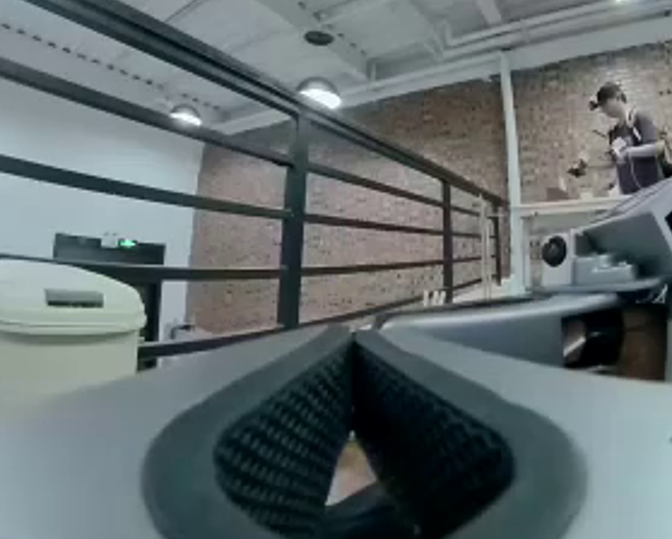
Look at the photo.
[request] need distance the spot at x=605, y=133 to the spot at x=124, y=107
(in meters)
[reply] 4.66
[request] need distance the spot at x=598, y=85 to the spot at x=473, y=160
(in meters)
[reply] 1.84
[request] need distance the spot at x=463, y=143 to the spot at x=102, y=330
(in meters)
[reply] 4.69
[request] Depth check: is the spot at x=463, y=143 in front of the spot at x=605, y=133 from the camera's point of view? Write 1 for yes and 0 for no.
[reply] 0
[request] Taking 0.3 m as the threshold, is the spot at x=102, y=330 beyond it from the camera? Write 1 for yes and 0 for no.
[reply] 1
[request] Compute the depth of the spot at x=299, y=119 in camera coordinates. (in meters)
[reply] 1.28
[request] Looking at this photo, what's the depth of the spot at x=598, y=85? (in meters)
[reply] 3.37
